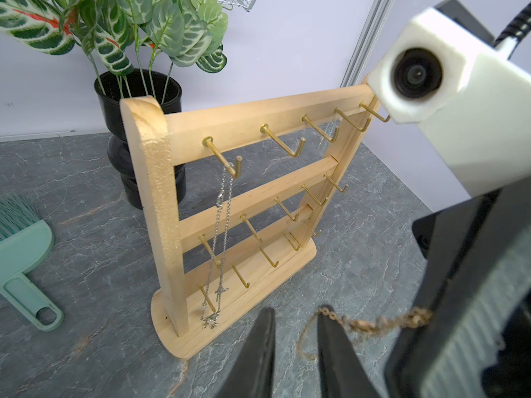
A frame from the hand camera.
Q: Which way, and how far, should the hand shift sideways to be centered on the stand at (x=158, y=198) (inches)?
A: Roughly 2.9in left for the stand at (x=158, y=198).
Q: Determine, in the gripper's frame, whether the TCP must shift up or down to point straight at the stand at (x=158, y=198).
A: For pointing at the stand at (x=158, y=198), the required vertical shift in the end effector's frame is up.
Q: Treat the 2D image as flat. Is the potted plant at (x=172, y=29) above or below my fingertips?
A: In the 2D image, the potted plant at (x=172, y=29) is above the fingertips.
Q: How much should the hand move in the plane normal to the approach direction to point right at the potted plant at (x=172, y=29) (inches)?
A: It's 5.4in left and 4.7in up in the gripper's frame.
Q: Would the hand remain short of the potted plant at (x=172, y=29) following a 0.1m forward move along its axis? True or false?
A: True
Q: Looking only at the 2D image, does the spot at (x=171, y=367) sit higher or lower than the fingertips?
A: The spot at (x=171, y=367) is lower in the 2D image.
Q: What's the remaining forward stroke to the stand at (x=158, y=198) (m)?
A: Roughly 0.048m ahead of the tips.
